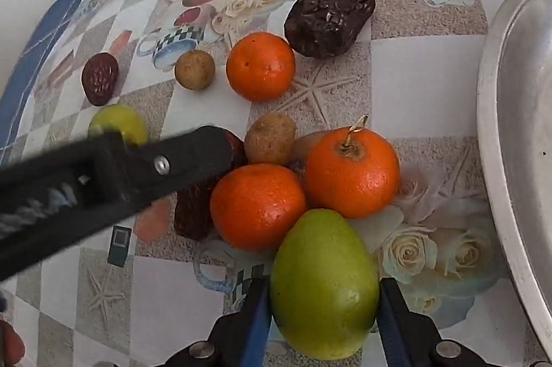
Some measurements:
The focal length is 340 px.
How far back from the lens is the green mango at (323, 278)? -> 4.2 in.
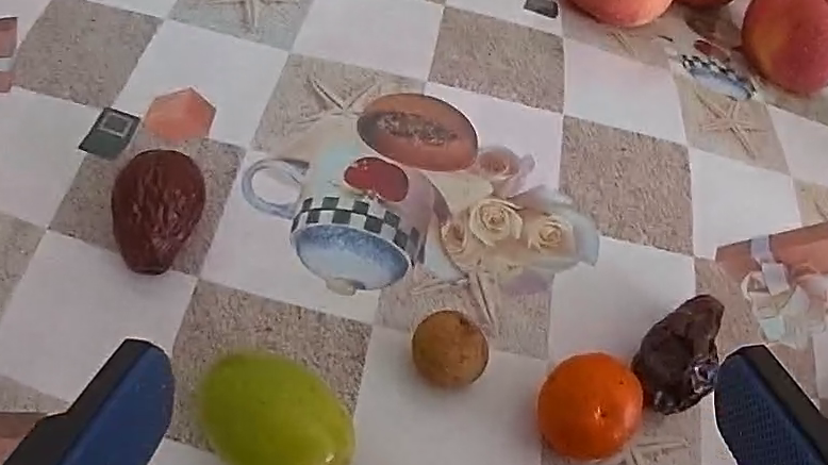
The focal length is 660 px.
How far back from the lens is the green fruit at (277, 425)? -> 6.6 in.
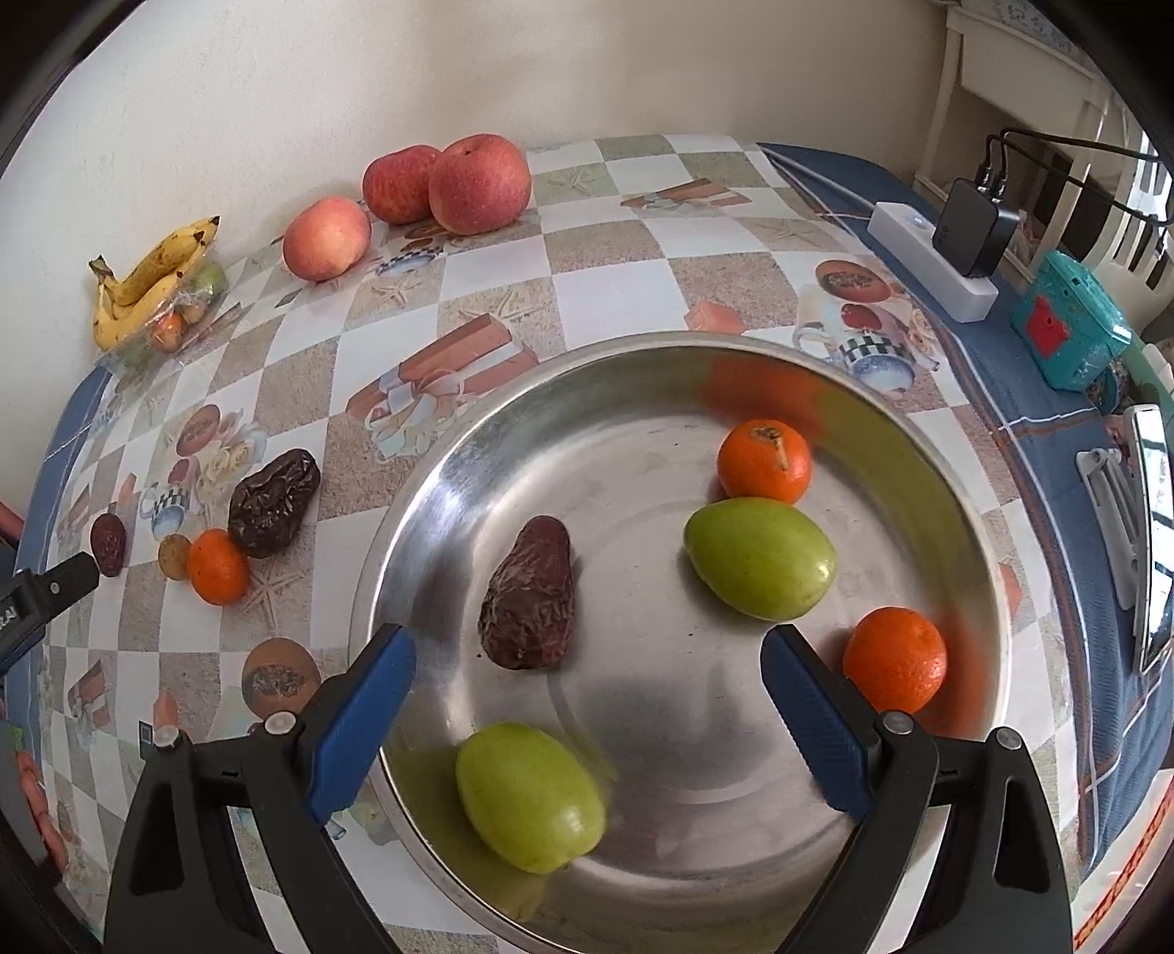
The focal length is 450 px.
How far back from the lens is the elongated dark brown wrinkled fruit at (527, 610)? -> 5.2 in.
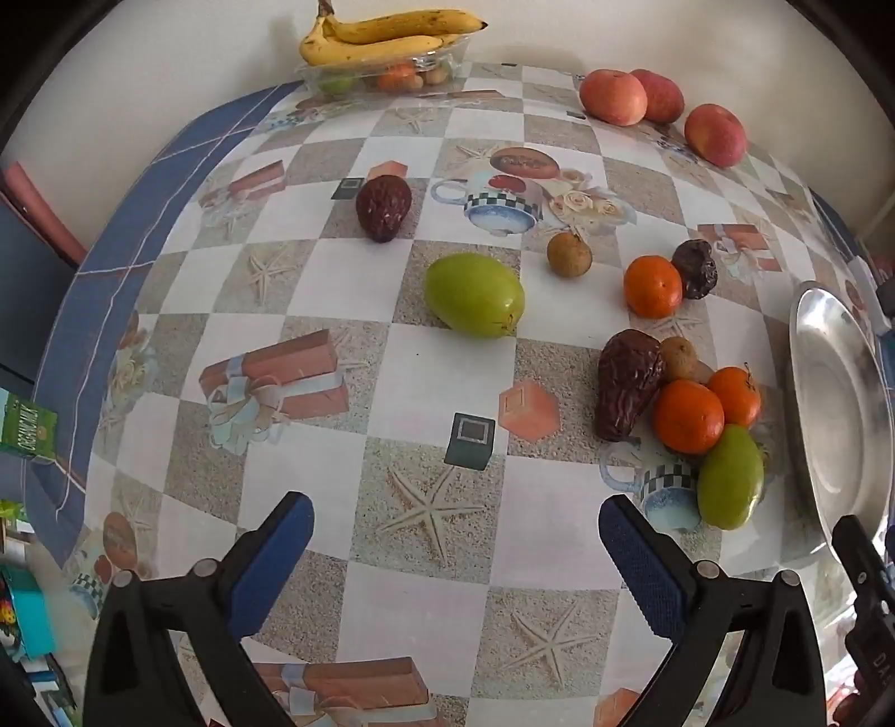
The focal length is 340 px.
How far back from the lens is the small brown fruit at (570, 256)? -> 6.7 in.
